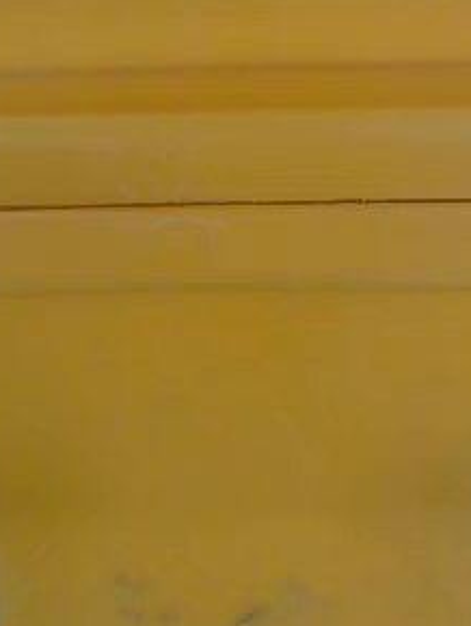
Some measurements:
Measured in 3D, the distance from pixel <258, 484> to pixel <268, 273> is 100mm.
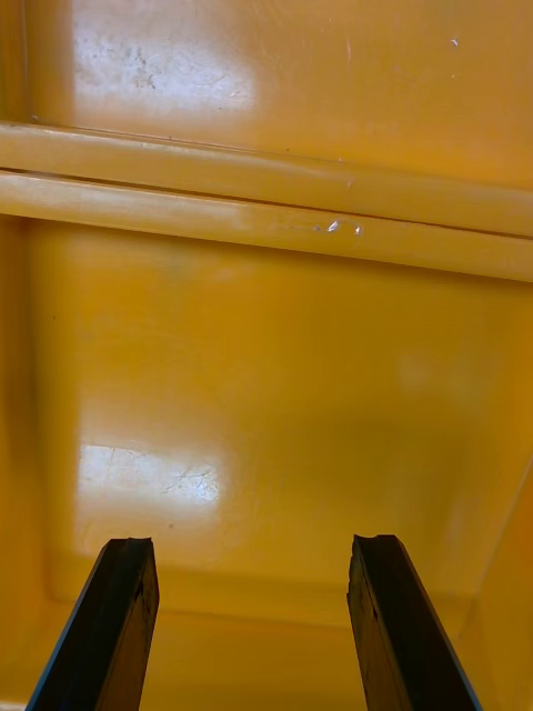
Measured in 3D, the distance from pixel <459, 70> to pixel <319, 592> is 321mm.
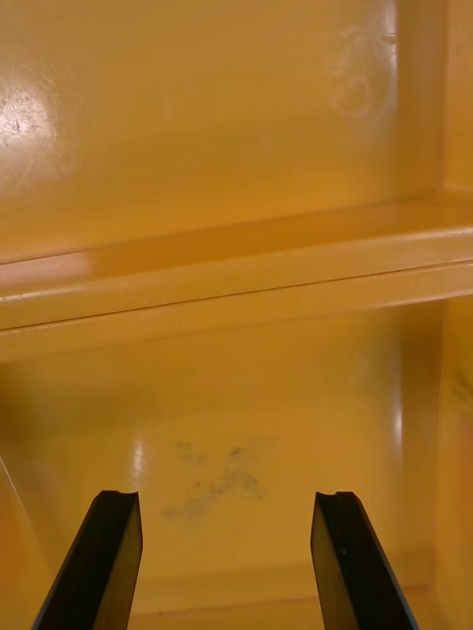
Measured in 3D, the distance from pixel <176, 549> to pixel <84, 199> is 260mm.
